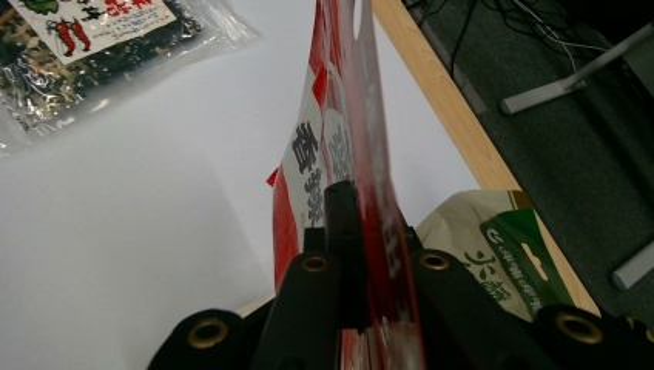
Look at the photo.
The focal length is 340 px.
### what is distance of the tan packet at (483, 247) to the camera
roughly 0.247 m

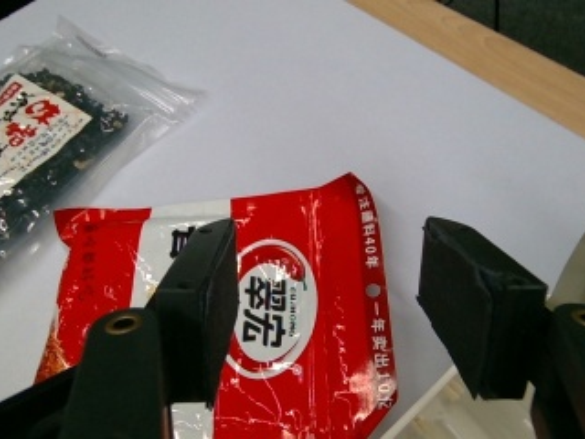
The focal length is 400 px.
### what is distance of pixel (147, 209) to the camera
roughly 0.289 m

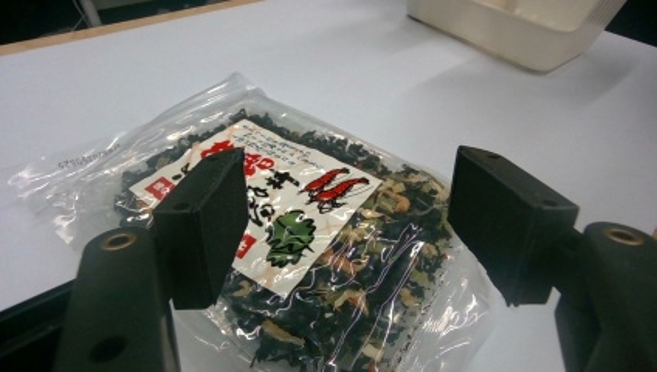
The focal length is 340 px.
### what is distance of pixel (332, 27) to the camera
roughly 0.439 m

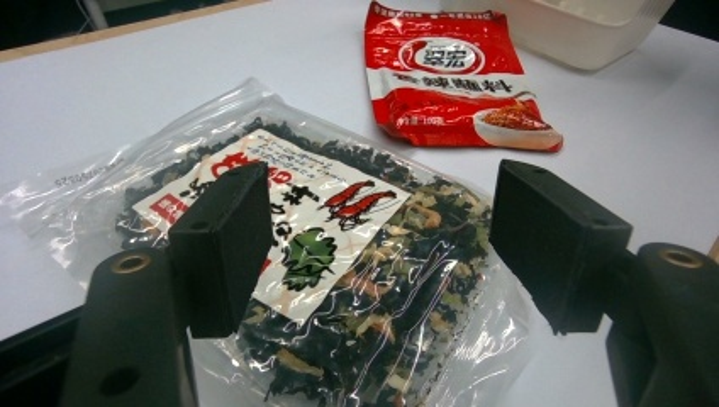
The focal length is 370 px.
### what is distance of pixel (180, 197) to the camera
roughly 0.207 m

